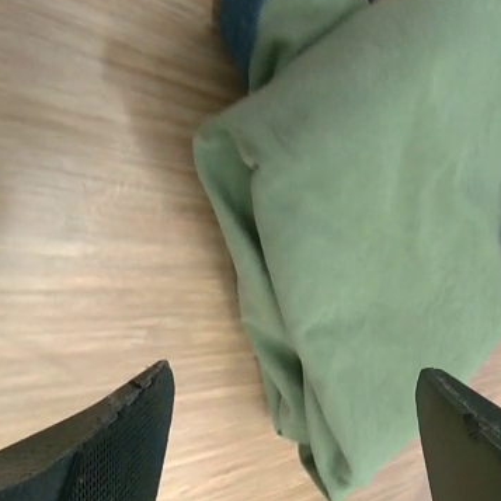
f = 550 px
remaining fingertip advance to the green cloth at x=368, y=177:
3.1 in
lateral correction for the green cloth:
right: 1.0 in
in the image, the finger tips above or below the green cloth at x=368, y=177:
below
